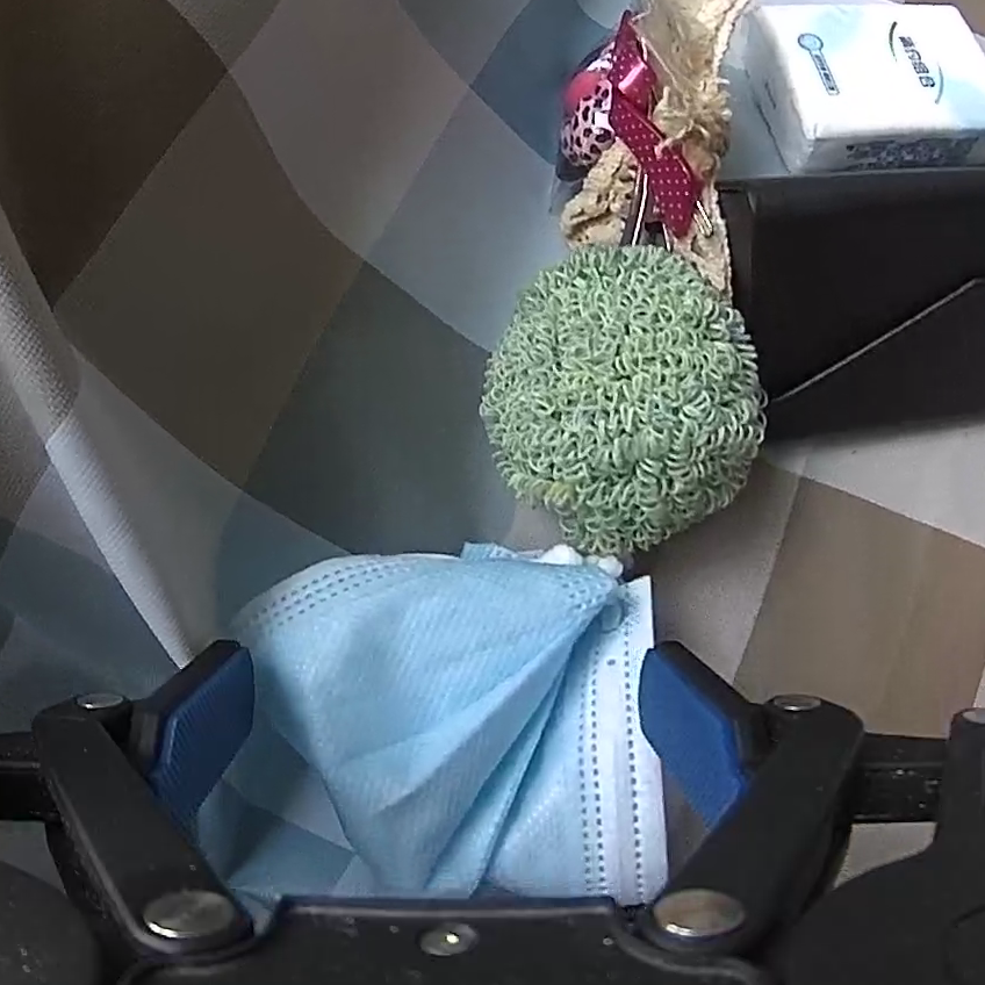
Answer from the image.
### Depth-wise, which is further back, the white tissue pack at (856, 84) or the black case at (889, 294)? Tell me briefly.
The white tissue pack is further.

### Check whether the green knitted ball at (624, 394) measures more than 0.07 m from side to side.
No

